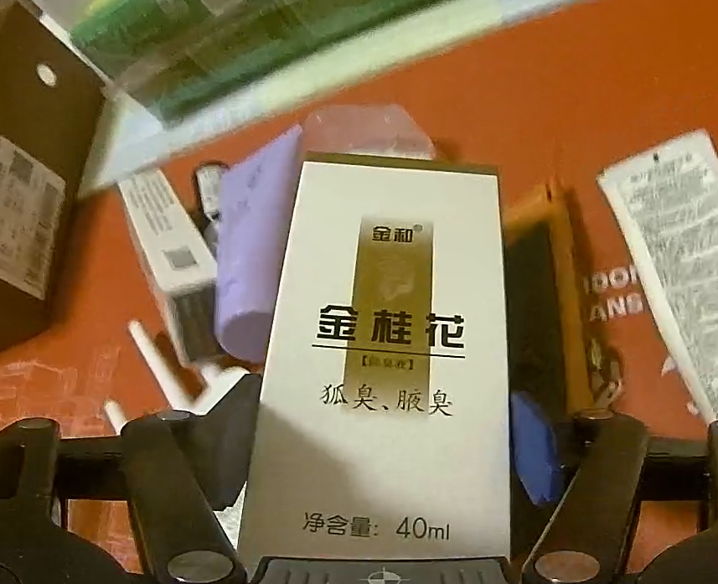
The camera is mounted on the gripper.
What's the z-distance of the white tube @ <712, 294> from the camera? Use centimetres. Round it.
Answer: About 17 cm from the camera.
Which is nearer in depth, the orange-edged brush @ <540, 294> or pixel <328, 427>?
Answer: Pixel <328, 427> is closer to the camera.
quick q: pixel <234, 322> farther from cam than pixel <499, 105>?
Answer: nope
